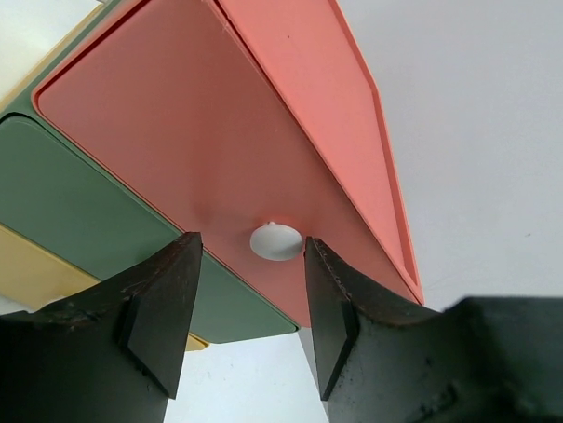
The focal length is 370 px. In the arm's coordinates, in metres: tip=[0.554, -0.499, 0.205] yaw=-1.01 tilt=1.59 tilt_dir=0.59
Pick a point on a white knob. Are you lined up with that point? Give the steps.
White knob: pixel (276, 241)
Spot straight below the gripper: (250, 243)
Gap right in the image ≈ 0.003 m
Gap up in the image ≈ -0.001 m
Image right, in the arm's axes = (cos(yaw), sin(yaw)) = (cos(-1.01), sin(-1.01)) = (0.532, -0.847)
Image up, in the arm's axes = (-sin(yaw), cos(yaw)) = (0.847, 0.532)
Move = gap right * image right + gap up * image up = 0.003 * (0.532, -0.847) + (-0.001) * (0.847, 0.532) = (0.001, -0.003) m
Target = tip + move = (0.554, -0.499) + (0.001, -0.003) = (0.555, -0.502) m
Distance to move = sqrt(0.001^2 + (-0.003)^2) = 0.003 m
Lined up (within 0.02 m)? 0.003 < 0.02, so yes
